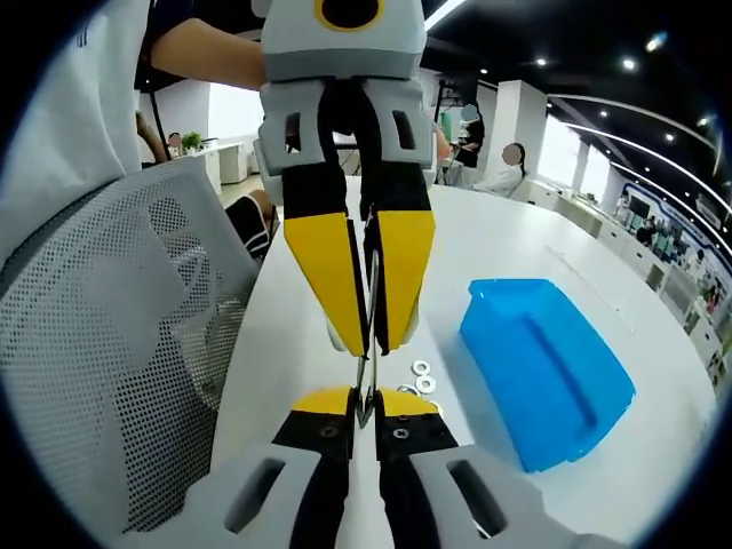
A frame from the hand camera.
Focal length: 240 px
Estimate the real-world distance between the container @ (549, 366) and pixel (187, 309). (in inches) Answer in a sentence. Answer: Measured in 3D, the distance from the container @ (549, 366) to pixel (187, 309) is 13.9 inches.
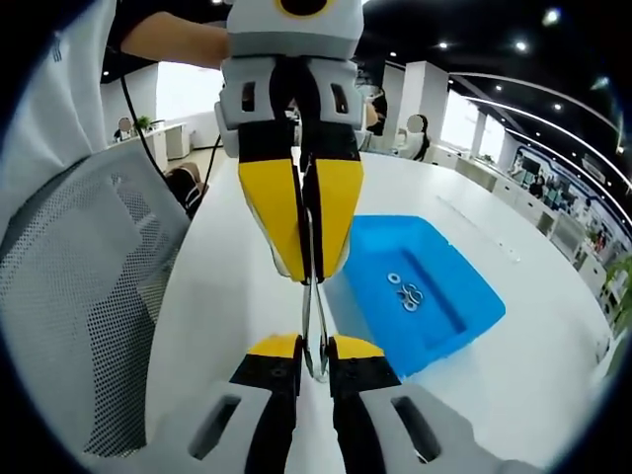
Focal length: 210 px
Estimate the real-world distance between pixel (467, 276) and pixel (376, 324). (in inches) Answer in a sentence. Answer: Measured in 3D, the distance from pixel (467, 276) to pixel (376, 324) is 4.5 inches.
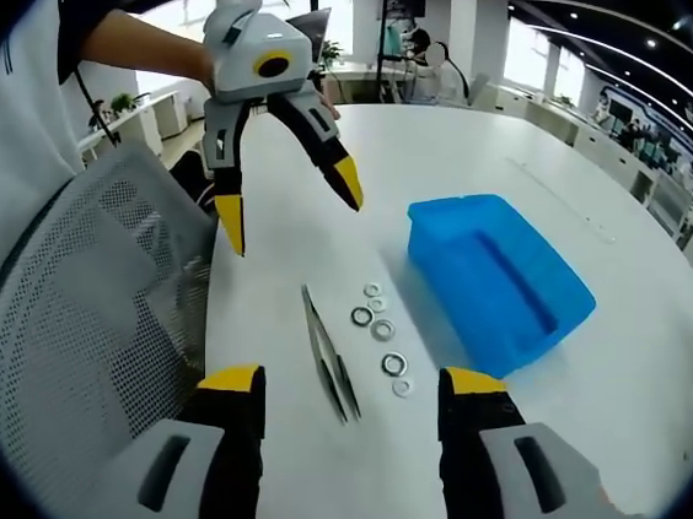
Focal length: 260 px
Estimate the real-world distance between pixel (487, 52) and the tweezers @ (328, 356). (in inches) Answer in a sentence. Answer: Measured in 3D, the distance from pixel (487, 52) to the tweezers @ (328, 356) is 184.4 inches.
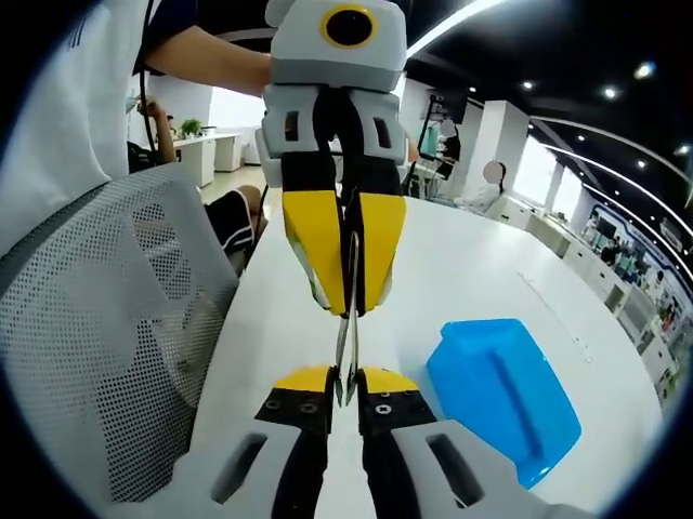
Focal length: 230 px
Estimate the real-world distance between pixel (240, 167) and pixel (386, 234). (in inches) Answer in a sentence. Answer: Measured in 3D, the distance from pixel (240, 167) to pixel (386, 234) is 183.5 inches.
